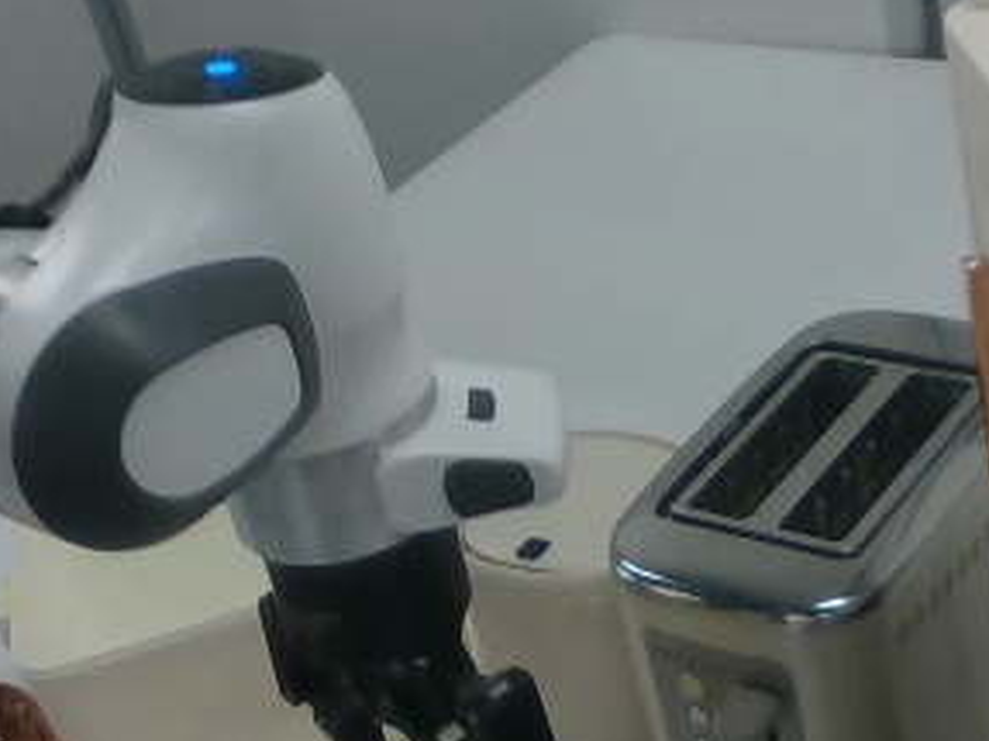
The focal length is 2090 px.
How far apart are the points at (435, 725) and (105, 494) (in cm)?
21.4
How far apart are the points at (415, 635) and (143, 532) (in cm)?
14.8
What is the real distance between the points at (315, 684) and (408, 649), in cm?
11.6
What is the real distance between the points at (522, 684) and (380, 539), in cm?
8.3
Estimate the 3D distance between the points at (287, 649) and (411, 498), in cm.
15.5
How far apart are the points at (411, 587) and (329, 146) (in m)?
0.176
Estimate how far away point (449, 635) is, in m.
0.796
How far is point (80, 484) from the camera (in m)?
0.644
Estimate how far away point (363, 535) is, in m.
0.749
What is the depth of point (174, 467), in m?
0.657
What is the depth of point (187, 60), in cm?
70.4
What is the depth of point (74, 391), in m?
0.634
